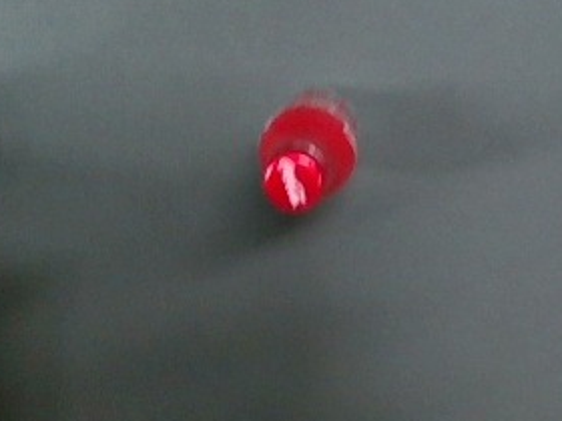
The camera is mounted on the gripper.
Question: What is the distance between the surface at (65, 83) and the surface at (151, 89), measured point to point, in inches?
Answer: around 2 inches

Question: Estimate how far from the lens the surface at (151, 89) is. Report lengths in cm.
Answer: around 54 centimeters

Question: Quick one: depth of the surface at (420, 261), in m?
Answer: around 0.55 meters

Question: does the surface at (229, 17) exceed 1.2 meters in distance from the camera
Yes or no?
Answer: no

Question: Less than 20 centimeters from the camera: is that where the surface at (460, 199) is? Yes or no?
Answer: no

